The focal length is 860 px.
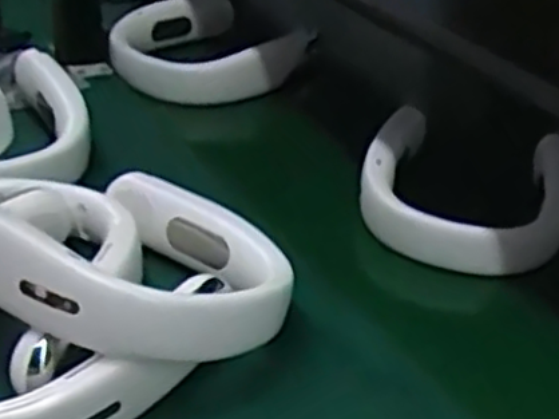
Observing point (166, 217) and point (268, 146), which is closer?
point (166, 217)

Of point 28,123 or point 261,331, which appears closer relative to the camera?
point 261,331

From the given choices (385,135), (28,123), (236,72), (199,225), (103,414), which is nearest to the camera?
(103,414)

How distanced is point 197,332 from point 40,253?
104 mm

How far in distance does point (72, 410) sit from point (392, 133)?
41.9 centimetres

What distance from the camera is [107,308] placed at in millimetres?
486

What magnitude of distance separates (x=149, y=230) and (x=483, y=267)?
0.27 meters

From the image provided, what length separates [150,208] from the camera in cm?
65.8

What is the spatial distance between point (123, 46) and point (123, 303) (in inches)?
20.17

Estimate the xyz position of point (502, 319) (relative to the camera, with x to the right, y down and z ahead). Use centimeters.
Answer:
(18.6, 9.1, 70.4)

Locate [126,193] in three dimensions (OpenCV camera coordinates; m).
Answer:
(-0.115, -0.011, 0.666)

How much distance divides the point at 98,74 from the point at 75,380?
1.725 feet

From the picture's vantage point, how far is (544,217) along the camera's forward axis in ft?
2.27

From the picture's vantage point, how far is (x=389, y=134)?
30.91 inches

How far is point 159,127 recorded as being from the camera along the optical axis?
94.2 cm

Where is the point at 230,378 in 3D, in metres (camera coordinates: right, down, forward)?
(-0.031, 0.107, 0.542)

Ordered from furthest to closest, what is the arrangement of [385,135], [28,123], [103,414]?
[28,123] → [385,135] → [103,414]

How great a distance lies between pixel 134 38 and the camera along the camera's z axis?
1.02 meters

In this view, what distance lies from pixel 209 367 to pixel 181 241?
0.13 m

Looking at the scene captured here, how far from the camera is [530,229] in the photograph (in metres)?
0.69

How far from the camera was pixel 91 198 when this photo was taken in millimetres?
664

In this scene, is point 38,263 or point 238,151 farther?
point 238,151

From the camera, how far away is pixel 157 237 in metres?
0.65
